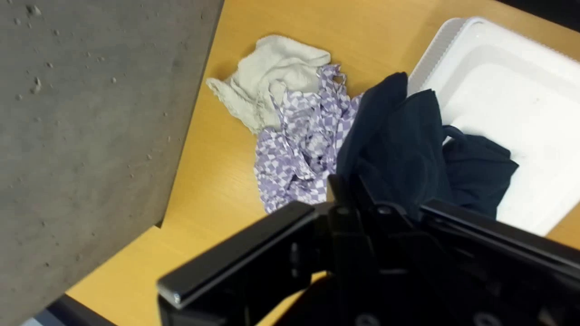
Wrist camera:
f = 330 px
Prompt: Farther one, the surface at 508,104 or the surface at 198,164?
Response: The surface at 198,164.

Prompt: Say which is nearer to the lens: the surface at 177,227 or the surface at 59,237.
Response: The surface at 59,237.

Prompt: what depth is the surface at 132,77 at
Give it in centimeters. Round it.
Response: 54 cm.

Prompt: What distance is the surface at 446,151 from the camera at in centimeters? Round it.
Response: 49 cm.

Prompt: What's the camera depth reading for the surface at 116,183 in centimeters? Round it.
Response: 63 cm.

